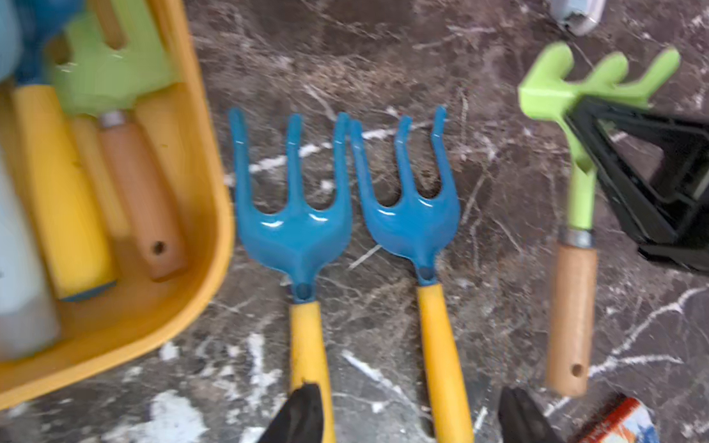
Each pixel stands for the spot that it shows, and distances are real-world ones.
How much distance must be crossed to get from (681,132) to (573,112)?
2.12 inches

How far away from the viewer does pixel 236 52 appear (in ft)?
0.901

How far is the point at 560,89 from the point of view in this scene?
22.2 cm

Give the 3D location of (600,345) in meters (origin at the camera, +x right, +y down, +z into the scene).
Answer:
(0.210, 0.098, 0.354)

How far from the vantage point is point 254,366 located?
0.904ft

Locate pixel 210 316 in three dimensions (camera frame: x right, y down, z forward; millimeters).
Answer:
(-80, 49, 270)

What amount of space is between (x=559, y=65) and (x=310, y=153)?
6.44 inches

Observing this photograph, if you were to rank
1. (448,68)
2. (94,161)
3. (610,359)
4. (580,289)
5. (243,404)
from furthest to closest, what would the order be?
(610,359) → (448,68) → (243,404) → (94,161) → (580,289)

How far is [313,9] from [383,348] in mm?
221

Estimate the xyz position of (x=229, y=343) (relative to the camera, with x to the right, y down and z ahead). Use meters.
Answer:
(-0.070, 0.064, 0.272)

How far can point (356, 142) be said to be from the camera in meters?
0.290

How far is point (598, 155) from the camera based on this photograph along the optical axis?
21.3 centimetres

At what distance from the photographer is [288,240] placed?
27.5 centimetres

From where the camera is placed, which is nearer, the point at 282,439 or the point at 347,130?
the point at 282,439

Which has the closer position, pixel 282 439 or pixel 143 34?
pixel 282 439

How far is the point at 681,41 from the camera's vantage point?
41.4cm

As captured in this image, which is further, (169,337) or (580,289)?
(580,289)

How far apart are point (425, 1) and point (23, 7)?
0.244 metres

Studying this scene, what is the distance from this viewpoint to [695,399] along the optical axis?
1.273ft

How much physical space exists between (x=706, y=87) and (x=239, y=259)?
514 millimetres

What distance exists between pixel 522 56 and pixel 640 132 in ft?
0.519

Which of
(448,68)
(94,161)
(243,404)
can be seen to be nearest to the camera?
(94,161)

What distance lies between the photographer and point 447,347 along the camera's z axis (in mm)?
289
